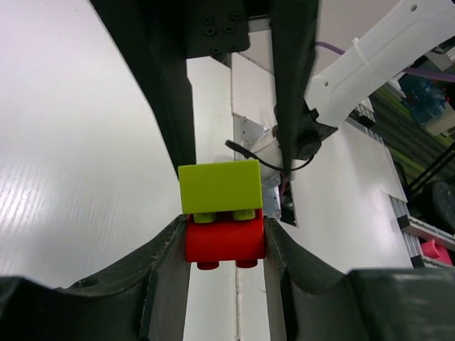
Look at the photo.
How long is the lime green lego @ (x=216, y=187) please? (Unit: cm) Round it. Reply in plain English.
Around 3 cm long.
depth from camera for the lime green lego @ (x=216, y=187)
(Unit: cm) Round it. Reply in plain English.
It's about 12 cm away.
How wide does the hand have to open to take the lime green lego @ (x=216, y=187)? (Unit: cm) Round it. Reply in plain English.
Close to 2 cm.
